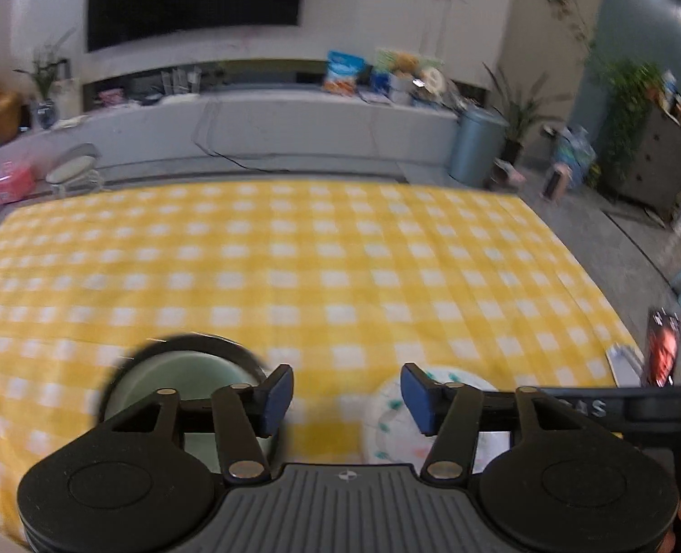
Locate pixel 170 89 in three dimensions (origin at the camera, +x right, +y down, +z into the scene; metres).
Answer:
(-0.933, -1.032, 1.475)

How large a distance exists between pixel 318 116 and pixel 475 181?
889 millimetres

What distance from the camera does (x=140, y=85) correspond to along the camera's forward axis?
1457 millimetres

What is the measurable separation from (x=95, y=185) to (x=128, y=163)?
14.13 inches

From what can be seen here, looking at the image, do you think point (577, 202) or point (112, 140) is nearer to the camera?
point (112, 140)

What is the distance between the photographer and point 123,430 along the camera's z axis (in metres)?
0.070

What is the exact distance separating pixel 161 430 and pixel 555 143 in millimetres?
2689

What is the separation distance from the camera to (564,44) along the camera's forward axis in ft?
4.870

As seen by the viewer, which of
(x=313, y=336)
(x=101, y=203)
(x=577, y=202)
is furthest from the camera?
(x=577, y=202)

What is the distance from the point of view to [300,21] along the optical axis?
4.596 feet

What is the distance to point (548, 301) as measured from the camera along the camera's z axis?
428mm

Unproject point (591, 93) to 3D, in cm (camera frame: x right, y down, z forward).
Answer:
(184.6, -138.8, 170.7)

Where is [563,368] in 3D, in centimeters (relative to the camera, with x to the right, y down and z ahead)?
(27.5, 11.1, 34.0)

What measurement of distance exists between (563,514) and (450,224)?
0.545m

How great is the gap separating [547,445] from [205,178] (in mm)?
1611

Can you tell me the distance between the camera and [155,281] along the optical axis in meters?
0.376

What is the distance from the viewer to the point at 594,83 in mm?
1638

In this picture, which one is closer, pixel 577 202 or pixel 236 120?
pixel 236 120

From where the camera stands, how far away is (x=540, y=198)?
1.738 meters

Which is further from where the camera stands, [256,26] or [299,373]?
[256,26]

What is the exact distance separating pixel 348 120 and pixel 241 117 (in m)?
0.539

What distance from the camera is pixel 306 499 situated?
50 mm

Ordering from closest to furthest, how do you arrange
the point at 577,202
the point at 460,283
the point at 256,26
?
1. the point at 460,283
2. the point at 256,26
3. the point at 577,202
